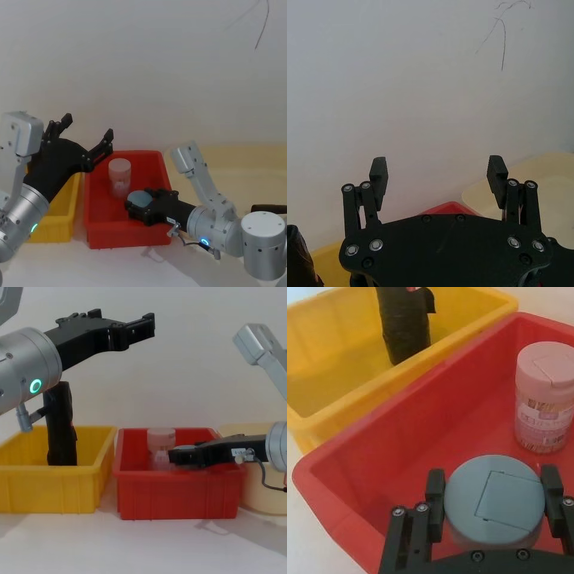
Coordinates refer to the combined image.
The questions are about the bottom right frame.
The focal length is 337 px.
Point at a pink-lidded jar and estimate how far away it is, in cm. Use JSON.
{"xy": [548, 396], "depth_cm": 23.4}
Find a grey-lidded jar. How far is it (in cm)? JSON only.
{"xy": [490, 501], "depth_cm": 16.1}
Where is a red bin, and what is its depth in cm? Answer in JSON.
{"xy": [370, 450], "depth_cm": 22.6}
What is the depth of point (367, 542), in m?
0.160
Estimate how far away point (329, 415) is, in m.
0.224
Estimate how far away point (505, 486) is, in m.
0.165
